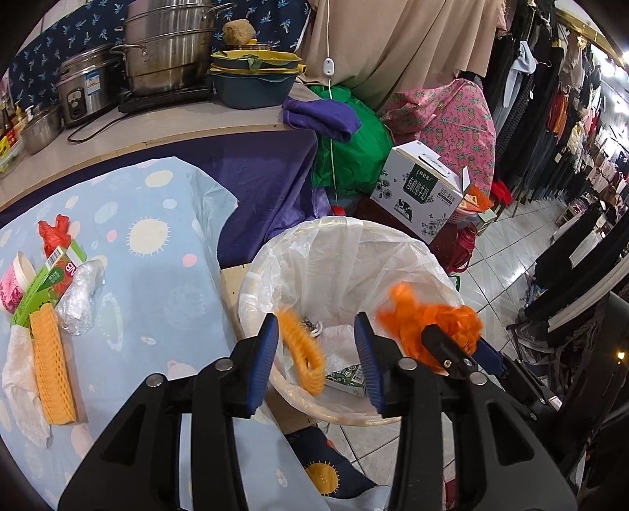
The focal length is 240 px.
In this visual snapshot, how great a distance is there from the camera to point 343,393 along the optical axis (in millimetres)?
337

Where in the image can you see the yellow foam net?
(301, 356)

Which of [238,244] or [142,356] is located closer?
[142,356]

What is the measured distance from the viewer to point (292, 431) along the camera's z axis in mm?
349

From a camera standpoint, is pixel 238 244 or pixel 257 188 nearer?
pixel 257 188

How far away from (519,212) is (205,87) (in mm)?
3546

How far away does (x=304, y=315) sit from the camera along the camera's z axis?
429 millimetres

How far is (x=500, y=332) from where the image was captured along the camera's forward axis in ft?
3.776

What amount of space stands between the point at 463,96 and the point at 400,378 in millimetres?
1163

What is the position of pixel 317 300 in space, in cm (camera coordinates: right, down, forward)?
(0.4, 7.9, 41.5)

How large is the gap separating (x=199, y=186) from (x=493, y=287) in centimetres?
181.7

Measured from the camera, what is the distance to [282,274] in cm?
27.6

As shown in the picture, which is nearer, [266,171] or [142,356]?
[142,356]

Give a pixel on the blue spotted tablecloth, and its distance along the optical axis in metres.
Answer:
(157, 275), 0.243 metres

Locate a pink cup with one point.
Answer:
[14, 283]

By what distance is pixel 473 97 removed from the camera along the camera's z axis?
0.714 m

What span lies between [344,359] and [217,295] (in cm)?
23.4

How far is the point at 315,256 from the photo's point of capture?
32.9cm

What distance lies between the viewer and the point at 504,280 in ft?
4.751

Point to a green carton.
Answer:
(43,283)

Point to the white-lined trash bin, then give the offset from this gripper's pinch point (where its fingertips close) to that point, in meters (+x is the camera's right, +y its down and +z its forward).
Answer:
(393, 252), offset (0.107, -0.039, 0.189)

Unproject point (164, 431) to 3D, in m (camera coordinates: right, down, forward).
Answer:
(-0.046, 0.053, 0.048)
